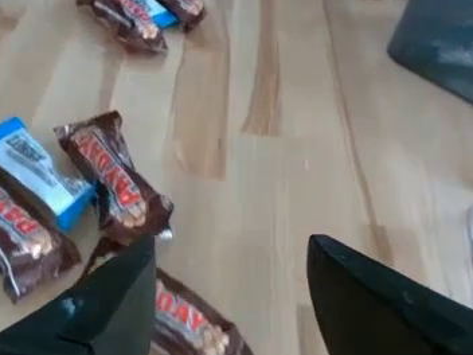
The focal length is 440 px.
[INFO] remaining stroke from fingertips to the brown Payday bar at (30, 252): 0.093 metres
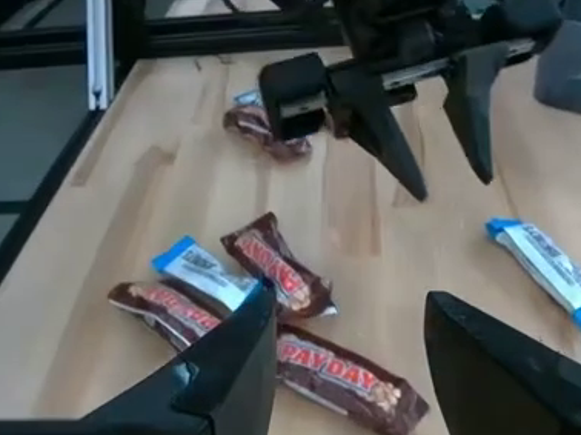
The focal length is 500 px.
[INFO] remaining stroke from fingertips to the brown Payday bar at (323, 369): 0.130 metres
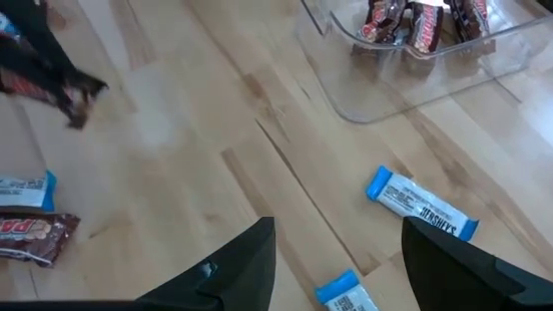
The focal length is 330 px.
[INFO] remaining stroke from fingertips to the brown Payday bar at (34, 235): 0.109 metres
